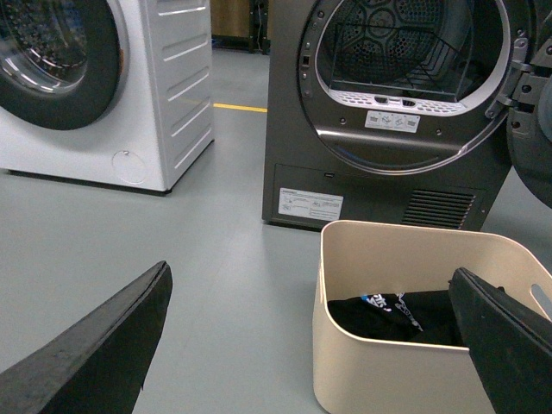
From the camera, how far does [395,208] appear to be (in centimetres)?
91.1

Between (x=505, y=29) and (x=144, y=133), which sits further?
(x=144, y=133)

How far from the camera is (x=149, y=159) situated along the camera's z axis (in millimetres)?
1086

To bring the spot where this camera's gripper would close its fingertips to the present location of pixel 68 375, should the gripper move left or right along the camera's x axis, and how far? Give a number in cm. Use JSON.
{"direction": "left", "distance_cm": 4.6}

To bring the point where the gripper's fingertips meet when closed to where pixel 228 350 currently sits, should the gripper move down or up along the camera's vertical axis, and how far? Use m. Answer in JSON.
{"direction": "down", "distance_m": 0.238}

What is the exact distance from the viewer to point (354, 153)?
0.844 m

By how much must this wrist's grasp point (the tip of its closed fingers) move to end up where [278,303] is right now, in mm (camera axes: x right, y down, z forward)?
(-4, 181, 663)

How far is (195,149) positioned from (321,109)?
26.63 inches

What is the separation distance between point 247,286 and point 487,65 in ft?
2.503

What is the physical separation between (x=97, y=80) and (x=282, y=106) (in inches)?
19.83

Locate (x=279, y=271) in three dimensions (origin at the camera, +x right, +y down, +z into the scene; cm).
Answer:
(0.8, 15.0, 87.9)

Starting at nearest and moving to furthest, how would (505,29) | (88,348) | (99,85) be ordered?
(88,348), (505,29), (99,85)

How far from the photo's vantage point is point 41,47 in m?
0.949

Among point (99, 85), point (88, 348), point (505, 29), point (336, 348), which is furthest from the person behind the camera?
point (99, 85)

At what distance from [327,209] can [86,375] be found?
35.50 inches

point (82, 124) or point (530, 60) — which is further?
point (82, 124)

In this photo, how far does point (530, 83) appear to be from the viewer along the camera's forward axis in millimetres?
695

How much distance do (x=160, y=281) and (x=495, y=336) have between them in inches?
3.29

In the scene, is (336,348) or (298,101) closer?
(336,348)

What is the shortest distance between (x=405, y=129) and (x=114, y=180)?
3.039 ft

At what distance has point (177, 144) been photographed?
1168 millimetres

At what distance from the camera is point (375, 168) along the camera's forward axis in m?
0.852

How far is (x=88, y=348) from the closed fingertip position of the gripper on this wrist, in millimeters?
58

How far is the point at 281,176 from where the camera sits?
0.919 m

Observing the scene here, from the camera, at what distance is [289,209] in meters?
0.970

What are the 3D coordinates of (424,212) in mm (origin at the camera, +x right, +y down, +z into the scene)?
(392, 1, 904)

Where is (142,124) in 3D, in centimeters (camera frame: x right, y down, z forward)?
(-39.4, -25.9, 101.4)
